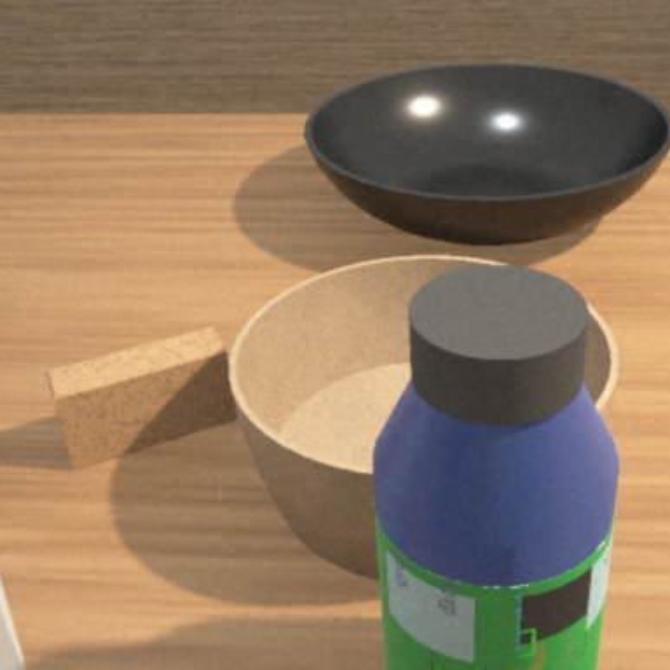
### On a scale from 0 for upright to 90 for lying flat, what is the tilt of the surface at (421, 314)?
89°

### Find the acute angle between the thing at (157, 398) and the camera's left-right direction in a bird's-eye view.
22°

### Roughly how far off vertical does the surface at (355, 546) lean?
13°

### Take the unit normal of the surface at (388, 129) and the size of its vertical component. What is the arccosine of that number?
48°

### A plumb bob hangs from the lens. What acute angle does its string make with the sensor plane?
33°

